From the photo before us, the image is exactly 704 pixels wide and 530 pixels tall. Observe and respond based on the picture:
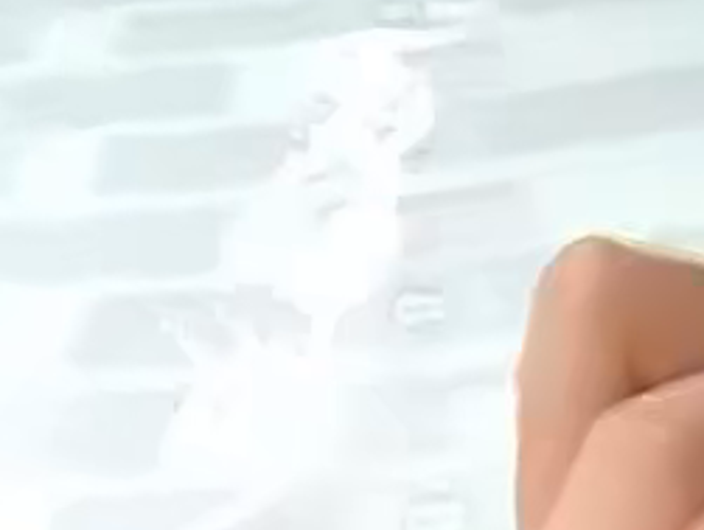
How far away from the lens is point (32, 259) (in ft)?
1.48

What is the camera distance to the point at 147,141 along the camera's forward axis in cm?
48.2

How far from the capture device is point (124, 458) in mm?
404

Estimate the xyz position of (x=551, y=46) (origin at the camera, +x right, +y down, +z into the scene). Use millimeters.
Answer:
(62, -68, 487)

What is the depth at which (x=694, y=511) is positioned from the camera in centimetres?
18.9

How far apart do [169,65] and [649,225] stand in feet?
0.54

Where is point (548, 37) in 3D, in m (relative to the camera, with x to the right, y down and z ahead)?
(0.062, -0.071, 0.492)

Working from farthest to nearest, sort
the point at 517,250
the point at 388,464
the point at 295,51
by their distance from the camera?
the point at 295,51, the point at 517,250, the point at 388,464

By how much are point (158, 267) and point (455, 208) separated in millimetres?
86

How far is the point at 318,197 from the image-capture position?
45.5 cm

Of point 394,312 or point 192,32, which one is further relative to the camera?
point 192,32

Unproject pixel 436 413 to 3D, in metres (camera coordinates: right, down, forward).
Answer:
(0.021, 0.037, 0.399)

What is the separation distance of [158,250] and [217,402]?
0.206ft

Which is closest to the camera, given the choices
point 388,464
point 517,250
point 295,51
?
point 388,464

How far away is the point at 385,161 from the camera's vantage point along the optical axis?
46.1 centimetres

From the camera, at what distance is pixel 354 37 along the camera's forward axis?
505 mm

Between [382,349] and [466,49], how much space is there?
0.12 m

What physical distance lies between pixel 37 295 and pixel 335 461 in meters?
0.10

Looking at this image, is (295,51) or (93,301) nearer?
(93,301)

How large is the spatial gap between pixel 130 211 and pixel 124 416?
0.08 meters

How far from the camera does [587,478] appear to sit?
19.5 cm

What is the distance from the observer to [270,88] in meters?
0.49

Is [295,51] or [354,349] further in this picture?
[295,51]
